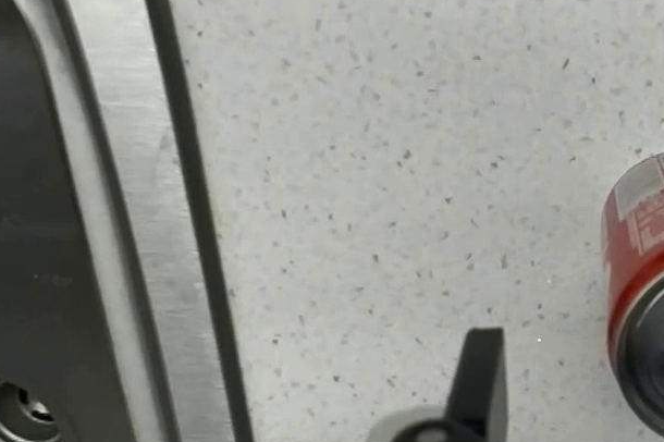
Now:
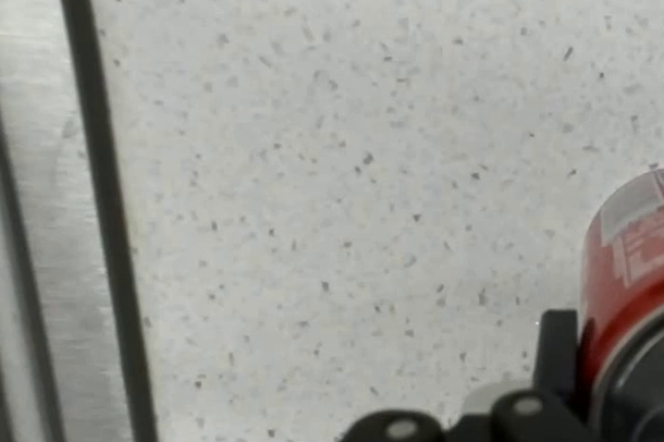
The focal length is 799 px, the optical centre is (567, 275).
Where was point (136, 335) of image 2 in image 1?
[223, 305]
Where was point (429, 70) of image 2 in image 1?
[454, 81]
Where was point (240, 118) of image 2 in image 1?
[301, 126]
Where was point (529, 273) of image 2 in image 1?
[541, 241]
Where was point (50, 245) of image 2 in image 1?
[152, 235]
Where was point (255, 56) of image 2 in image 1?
[312, 75]
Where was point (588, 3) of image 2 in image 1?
[580, 23]
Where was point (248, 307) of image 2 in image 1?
[314, 278]
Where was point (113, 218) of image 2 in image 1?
[202, 211]
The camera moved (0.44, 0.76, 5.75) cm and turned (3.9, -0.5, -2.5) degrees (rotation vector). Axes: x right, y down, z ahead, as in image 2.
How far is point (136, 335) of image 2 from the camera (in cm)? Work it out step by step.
Same point in image 1: (223, 305)
Lens distortion: small
Without the rotation = (223, 305) rotated by (-3.9, 0.5, 2.5) degrees = (228, 345)
Parallax in x = 228 - 136 = 92 px
Pixels from centre = 228 - 567 = -339 px
Depth = (focal length * move right - pixels from centre * move ahead) / parallax = (799 * 0.44 - (-339) * 5.75) / 92 = (351.56 - (-1949.25)) / 92 = 2300.81 / 92 = 25.0 cm
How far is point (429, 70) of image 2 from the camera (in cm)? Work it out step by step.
Same point in image 1: (454, 81)
Lens distortion: small
Without the rotation = (454, 81) rotated by (-3.9, 0.5, 2.5) degrees = (470, 133)
Parallax in y = 133 - 70 = 63 px
Pixels from centre = 133 - 275 = -142 px
Depth = (focal length * move down - pixels from centre * move ahead) / parallax = (799 * 0.76 - (-142) * 5.75) / 63 = (607.24 - (-816.5)) / 63 = 1423.74 / 63 = 22.6 cm
